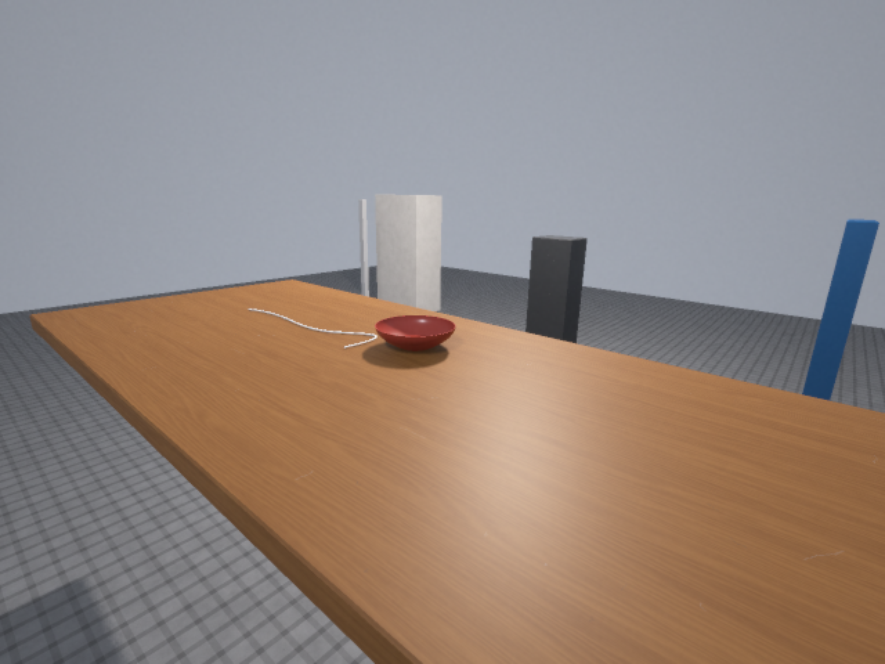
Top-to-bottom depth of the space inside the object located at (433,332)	2.7 cm
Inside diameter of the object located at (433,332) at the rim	12.1 cm
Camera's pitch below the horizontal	16 deg
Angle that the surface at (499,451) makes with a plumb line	90 deg
